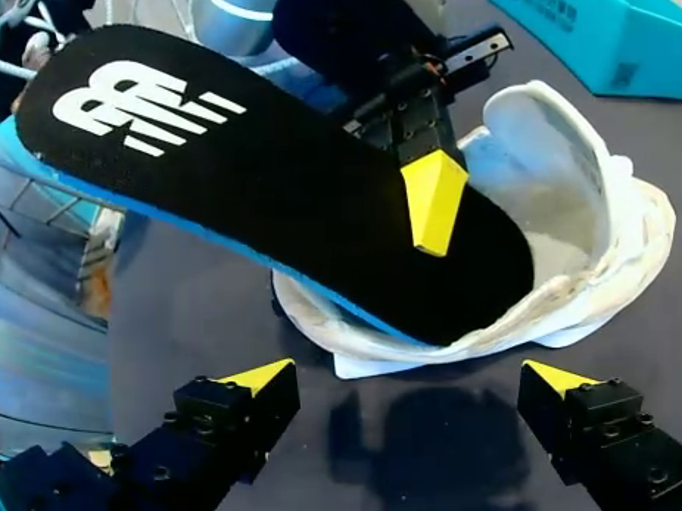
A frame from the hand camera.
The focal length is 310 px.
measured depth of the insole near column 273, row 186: 3.5in
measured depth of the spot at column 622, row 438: 1.5in
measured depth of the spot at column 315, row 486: 7.1in
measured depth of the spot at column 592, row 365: 6.2in
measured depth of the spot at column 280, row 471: 7.5in
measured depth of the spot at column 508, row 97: 3.8in
